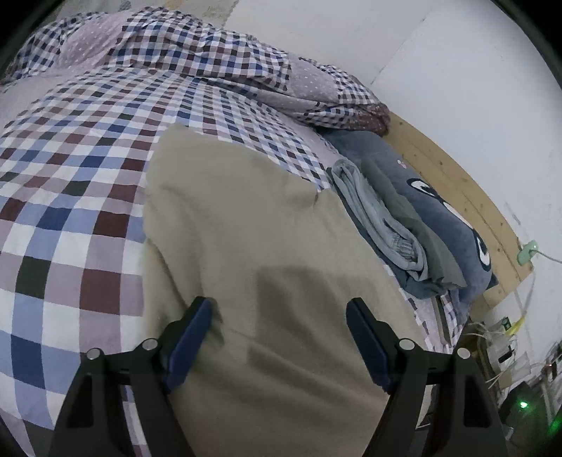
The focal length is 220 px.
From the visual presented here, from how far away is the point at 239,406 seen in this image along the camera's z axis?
0.282 ft

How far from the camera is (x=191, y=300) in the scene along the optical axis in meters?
0.11

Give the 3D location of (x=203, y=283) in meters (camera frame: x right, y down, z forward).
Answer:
(-0.043, 0.023, 0.118)

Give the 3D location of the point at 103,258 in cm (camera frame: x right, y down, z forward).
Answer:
(-10.2, 0.9, 9.6)

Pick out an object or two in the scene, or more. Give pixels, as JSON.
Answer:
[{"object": "beige garment", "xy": [246, 225]}]

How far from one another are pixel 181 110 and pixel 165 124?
83 mm

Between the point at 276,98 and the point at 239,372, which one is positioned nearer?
the point at 239,372

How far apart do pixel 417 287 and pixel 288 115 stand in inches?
30.68

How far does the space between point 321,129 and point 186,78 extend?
2.284 feet

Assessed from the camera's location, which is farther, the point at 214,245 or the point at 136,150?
the point at 136,150

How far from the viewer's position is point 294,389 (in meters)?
0.10

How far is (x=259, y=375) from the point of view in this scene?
0.333 feet

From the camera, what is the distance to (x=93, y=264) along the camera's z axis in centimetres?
9.0

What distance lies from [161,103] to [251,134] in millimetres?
201

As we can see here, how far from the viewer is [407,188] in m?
0.66

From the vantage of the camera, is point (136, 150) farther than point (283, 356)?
Yes

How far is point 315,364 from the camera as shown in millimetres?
122

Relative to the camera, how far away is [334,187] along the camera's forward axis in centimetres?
47.9
